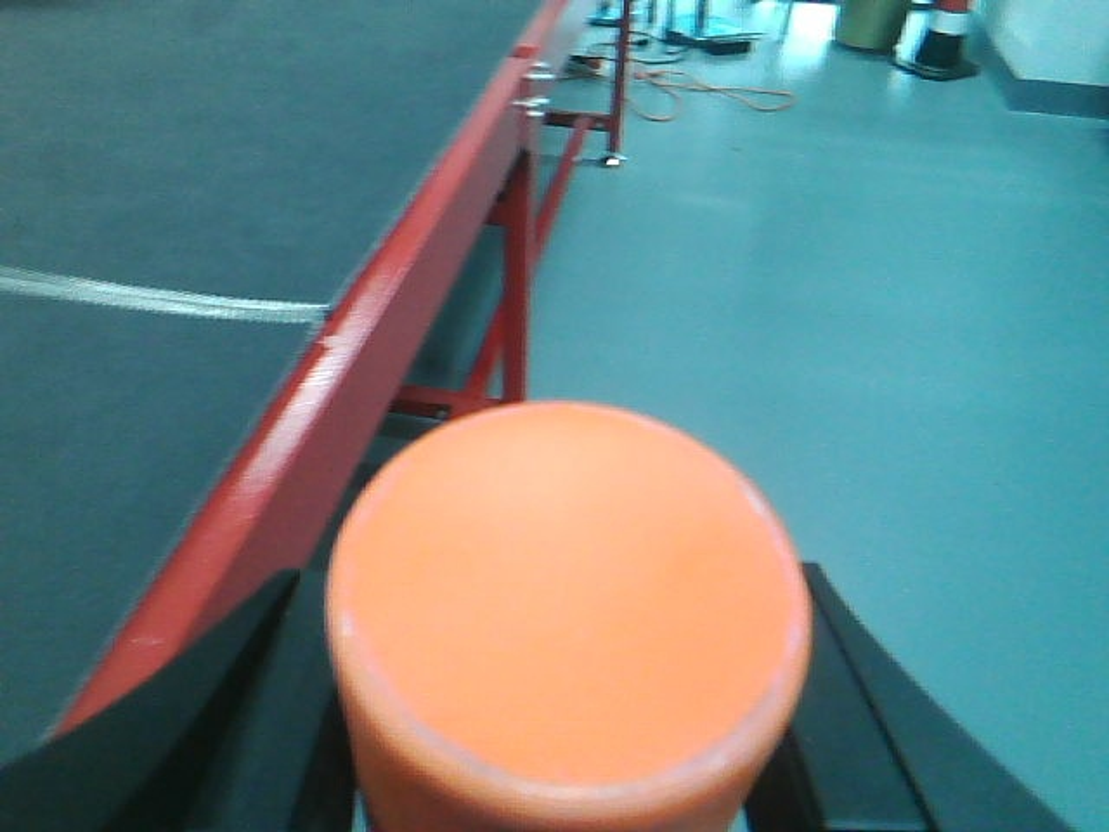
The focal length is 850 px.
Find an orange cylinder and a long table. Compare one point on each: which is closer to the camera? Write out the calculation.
Orange cylinder: at (569, 626), depth ~ 8.0 cm
Long table: at (375, 375), depth ~ 66.9 cm
Depths: 8.0 < 66.9
Closer: orange cylinder
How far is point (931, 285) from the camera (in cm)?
221.1
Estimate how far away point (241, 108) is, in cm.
92.0
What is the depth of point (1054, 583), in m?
1.417
